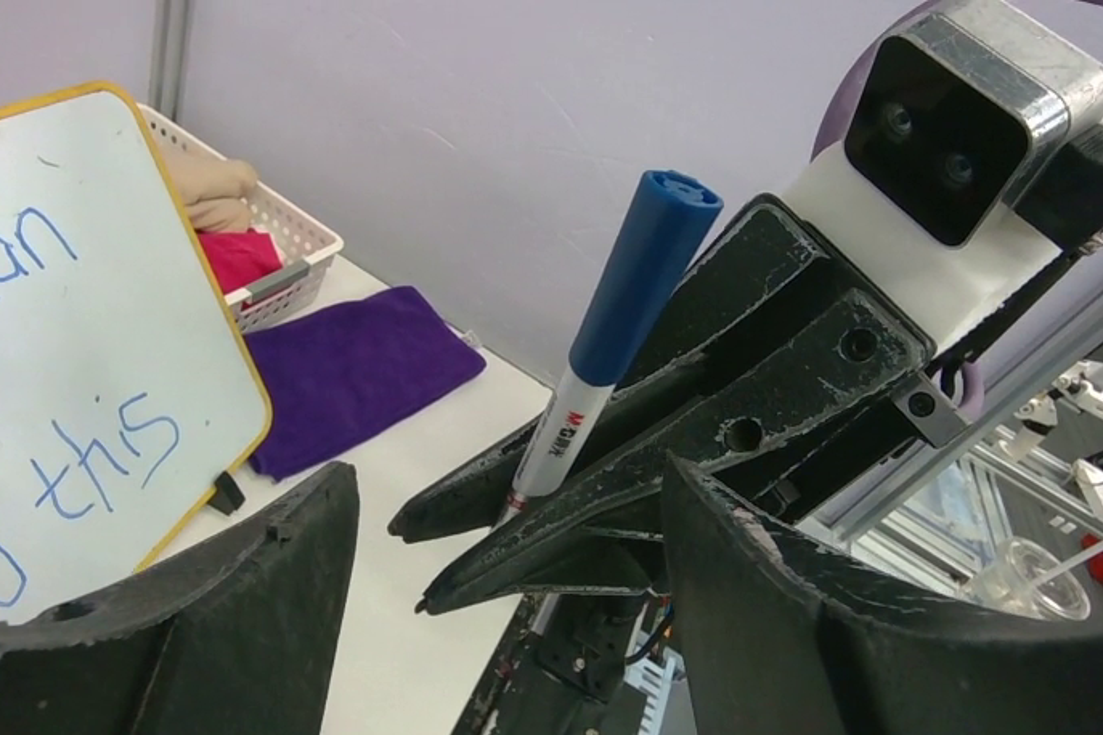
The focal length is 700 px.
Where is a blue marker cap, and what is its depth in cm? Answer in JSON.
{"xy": [673, 207], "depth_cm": 9.4}
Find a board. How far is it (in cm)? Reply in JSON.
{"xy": [48, 402], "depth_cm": 39.9}
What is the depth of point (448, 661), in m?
0.530
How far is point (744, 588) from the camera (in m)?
0.091
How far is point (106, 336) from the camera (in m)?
0.434
